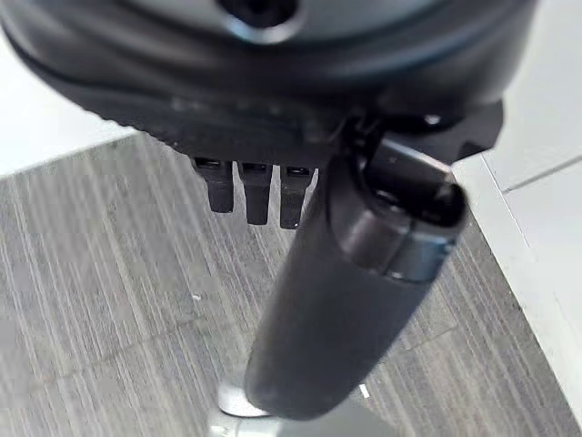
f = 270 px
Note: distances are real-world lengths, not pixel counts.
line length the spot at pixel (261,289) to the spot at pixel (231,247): 11 cm.
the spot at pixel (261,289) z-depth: 56 cm.
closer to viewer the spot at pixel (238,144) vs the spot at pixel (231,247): The spot at pixel (238,144).
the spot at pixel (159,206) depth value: 57 cm.
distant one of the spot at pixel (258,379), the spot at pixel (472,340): The spot at pixel (472,340).
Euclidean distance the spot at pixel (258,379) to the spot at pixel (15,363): 68 cm.
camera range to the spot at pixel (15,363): 49 cm.
